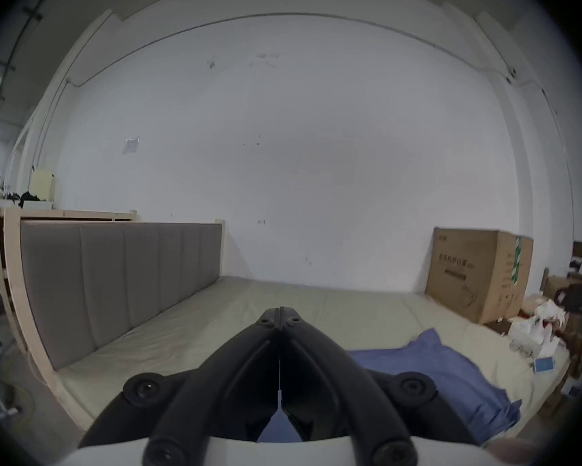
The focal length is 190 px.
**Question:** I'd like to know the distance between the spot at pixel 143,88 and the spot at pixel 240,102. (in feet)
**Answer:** 4.4 feet

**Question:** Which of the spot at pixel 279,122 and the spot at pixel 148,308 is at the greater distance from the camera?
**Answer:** the spot at pixel 279,122

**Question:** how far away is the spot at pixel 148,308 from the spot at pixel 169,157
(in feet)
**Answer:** 4.1 feet

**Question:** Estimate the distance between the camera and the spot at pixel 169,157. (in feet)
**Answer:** 4.2 feet

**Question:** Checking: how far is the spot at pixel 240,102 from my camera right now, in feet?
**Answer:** 4.1 feet

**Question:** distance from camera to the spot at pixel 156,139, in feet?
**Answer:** 4.2 feet

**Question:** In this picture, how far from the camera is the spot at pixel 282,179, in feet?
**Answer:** 4.1 feet

